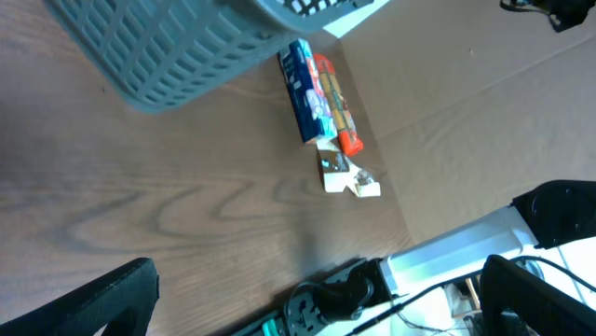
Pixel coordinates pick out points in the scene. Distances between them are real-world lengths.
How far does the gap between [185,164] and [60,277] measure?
0.202 meters

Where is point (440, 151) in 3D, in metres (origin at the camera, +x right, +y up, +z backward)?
(0.430, 0.052, -0.921)

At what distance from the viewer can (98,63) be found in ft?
1.287

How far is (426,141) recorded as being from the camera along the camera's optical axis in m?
0.947

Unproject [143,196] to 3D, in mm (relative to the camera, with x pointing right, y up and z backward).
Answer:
(-201, -36, -387)

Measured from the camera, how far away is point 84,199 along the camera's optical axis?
0.335 meters

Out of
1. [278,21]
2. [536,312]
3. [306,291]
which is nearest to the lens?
[536,312]

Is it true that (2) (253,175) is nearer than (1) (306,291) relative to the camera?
No

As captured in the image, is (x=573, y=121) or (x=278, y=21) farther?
(x=573, y=121)

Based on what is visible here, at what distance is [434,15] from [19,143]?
3.386ft

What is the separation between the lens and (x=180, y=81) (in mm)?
352

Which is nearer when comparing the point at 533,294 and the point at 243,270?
the point at 533,294

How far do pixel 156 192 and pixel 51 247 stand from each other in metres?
0.126

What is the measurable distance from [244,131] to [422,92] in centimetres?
64.2

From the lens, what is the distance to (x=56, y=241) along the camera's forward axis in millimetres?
304

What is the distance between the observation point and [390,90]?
1.011 m

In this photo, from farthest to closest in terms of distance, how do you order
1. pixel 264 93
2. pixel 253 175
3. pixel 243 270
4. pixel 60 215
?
pixel 264 93, pixel 253 175, pixel 243 270, pixel 60 215

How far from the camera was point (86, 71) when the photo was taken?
385mm

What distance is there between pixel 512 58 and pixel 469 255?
71.0cm

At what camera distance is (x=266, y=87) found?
67.4cm

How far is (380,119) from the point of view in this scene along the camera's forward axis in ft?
3.390

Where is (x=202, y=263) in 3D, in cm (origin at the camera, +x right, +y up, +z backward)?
(-13.4, -13.0, -41.5)

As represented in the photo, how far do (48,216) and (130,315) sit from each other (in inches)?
12.03
